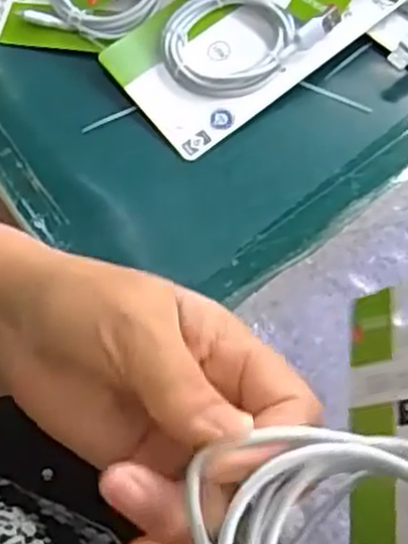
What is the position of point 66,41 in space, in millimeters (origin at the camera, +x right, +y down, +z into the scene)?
(-91, -153, 493)

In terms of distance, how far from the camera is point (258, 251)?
421 mm

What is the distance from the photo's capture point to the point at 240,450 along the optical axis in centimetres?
23.7

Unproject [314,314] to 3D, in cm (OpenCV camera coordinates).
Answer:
(5.8, 2.1, 40.3)

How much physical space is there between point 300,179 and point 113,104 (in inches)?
5.08

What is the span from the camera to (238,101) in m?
0.457

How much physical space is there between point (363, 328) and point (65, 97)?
0.259m

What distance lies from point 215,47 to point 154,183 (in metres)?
0.100

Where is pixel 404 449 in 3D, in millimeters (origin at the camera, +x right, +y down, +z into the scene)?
(60, 52, 235)

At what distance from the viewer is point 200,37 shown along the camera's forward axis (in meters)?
0.471

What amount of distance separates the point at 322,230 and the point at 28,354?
0.639 feet

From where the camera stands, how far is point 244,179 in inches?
17.32

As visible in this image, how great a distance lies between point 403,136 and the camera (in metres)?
0.440

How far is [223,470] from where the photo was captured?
236 mm

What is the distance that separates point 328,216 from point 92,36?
0.196 metres

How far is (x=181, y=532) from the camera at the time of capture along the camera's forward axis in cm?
24.5

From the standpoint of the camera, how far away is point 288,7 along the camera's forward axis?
0.466 m

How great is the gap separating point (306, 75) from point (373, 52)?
0.171ft
